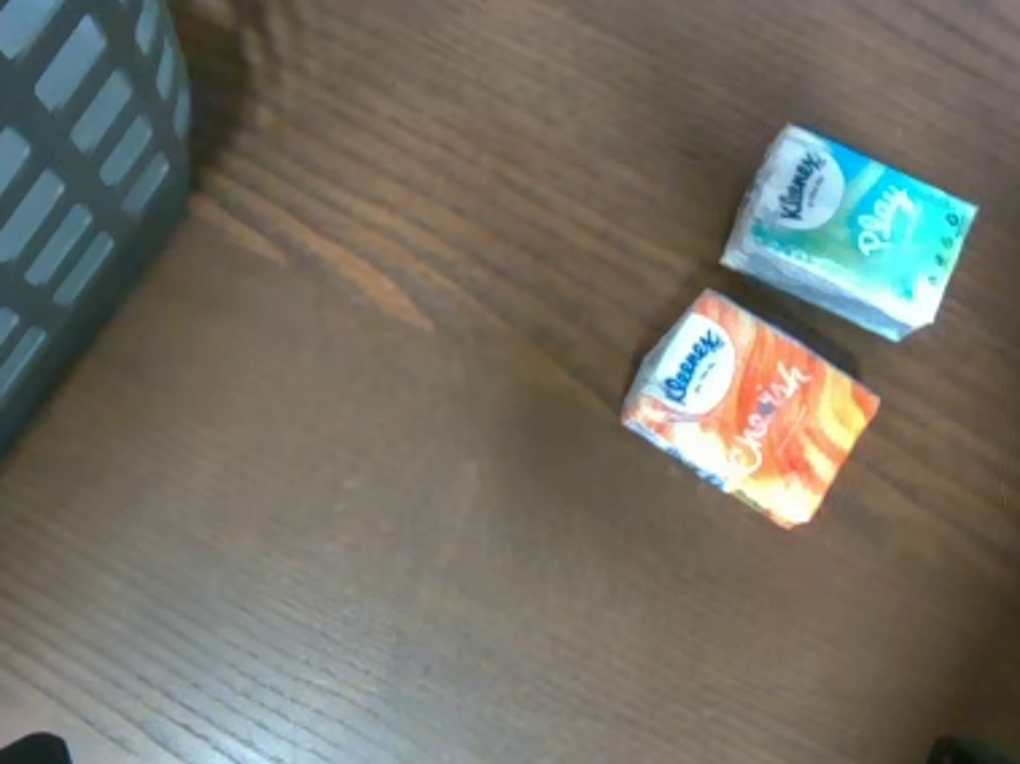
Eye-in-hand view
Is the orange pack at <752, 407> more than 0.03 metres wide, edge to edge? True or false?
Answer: true
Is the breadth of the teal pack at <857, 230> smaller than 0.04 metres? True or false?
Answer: false
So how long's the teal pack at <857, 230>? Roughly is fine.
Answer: roughly 0.08 metres
